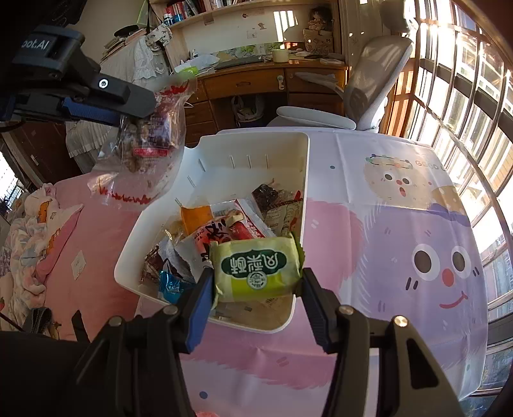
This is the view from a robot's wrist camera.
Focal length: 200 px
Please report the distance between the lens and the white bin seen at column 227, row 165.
41.4 centimetres
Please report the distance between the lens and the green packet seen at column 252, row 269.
11.2 centimetres
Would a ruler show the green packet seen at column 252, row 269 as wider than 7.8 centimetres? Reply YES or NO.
NO
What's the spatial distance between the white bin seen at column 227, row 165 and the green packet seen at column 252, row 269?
34.3 centimetres
